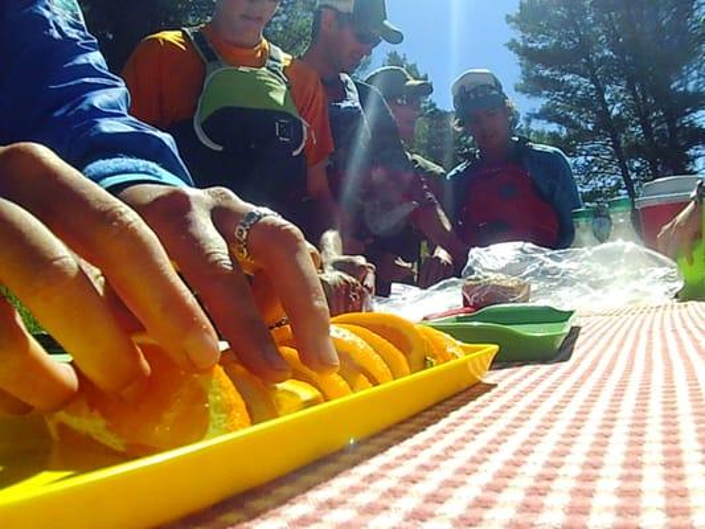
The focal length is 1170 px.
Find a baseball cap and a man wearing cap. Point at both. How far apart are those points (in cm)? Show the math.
Baseball cap: at (398, 82), depth ~ 421.6 cm
Man wearing cap: at (426, 169), depth ~ 413.6 cm
Gap across the image ~ 33.4 cm
Depth gap = 421.6 - 413.6 = 8.0 cm
Distance = sqrt(gap across the image**2 + depth gap**2) = sqrt(33.4**2 + 8.0**2) = 34.3 cm
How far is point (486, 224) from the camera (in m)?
3.905
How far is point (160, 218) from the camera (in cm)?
169.5
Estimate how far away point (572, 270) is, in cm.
317.7
